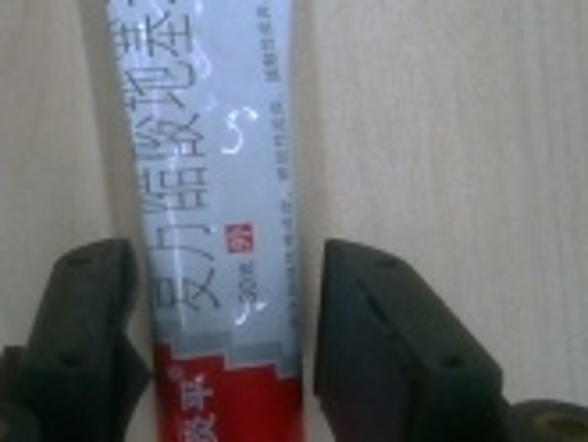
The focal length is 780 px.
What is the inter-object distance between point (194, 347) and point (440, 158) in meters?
0.057

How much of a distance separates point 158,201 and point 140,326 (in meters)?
0.023

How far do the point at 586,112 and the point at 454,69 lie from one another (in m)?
0.021

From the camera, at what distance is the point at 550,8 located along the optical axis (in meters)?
0.124

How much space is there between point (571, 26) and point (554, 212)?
2.7cm

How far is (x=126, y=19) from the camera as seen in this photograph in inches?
3.19

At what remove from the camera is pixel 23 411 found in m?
0.065

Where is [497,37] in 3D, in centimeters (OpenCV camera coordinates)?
(2.9, -2.7, 12.3)

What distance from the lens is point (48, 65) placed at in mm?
111

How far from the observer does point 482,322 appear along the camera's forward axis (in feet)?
0.414

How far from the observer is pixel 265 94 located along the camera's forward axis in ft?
0.274

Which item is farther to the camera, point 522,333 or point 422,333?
point 522,333

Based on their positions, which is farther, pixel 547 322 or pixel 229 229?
pixel 547 322

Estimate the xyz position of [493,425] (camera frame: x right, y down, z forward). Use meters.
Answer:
(0.017, 0.018, 0.072)

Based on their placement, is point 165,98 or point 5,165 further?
point 5,165

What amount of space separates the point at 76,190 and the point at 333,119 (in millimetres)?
40

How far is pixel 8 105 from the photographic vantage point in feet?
0.363

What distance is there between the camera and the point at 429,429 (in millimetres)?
72

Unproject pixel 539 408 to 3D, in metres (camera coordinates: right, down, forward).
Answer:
(0.022, 0.017, 0.075)

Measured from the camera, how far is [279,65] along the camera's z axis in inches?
3.35
